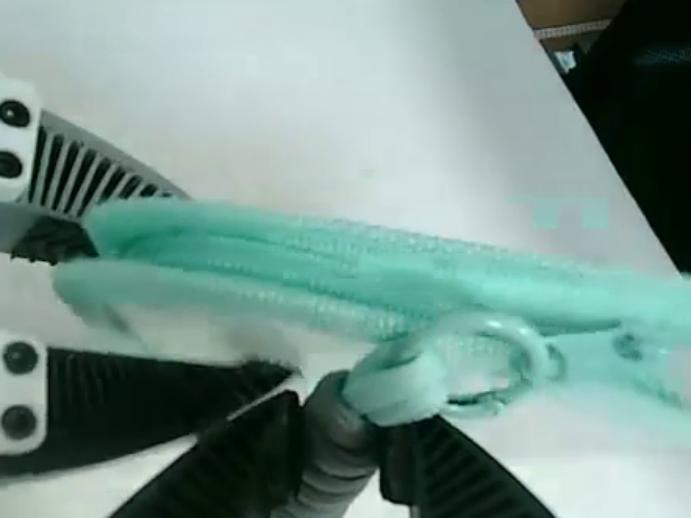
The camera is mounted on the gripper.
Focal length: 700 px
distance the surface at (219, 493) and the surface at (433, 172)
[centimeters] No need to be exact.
It's about 32 centimeters.

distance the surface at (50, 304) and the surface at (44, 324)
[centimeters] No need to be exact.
It's about 1 centimeter.

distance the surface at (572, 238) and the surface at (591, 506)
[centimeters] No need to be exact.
It's about 16 centimeters.

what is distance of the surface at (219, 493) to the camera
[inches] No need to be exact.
About 4 inches from the camera.

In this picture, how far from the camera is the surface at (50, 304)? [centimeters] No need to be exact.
The camera is 29 centimeters from the surface at (50, 304).

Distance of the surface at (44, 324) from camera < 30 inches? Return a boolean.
true

